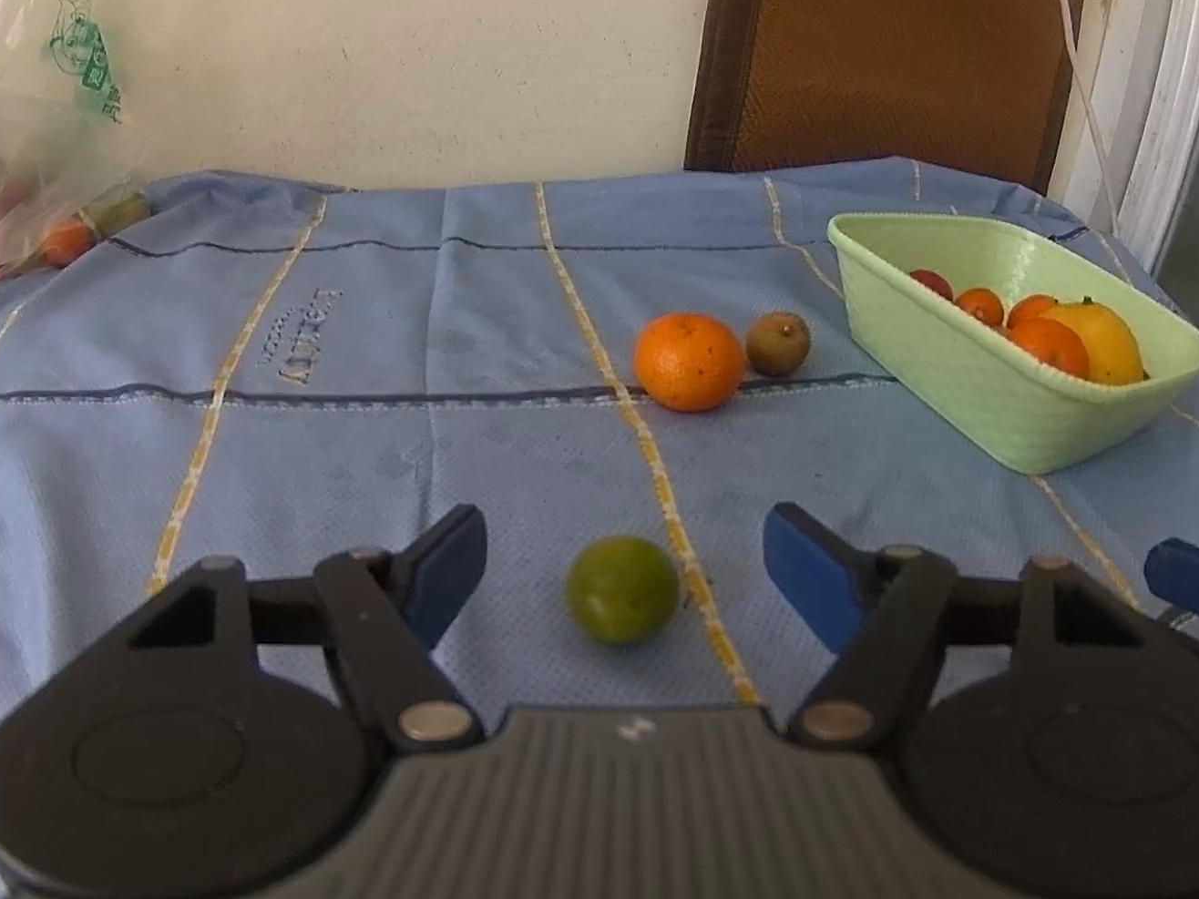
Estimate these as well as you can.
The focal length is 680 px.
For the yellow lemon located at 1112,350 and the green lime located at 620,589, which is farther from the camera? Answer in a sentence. That's the yellow lemon.
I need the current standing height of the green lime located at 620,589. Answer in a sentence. It's 2.1 cm tall.
